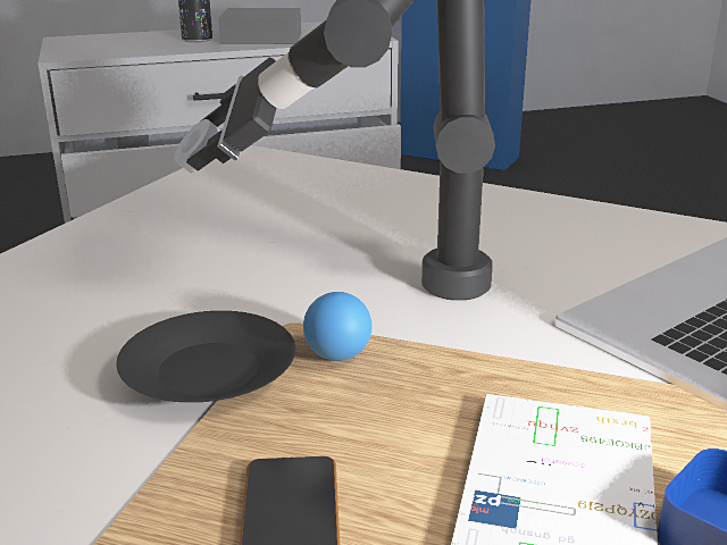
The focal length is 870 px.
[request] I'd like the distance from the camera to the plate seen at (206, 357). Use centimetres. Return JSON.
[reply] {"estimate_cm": 84.4}
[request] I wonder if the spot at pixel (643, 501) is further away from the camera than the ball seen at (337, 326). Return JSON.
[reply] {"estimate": false}
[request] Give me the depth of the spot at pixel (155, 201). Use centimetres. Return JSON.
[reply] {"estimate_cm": 123.7}
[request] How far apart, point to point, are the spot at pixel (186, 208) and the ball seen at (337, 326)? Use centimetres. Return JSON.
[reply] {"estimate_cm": 48.6}
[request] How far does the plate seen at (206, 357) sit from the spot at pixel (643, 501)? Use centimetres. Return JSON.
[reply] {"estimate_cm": 42.2}
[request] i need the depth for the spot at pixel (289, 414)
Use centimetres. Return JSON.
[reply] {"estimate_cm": 76.4}
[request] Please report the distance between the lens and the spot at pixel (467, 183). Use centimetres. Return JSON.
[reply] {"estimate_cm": 91.4}
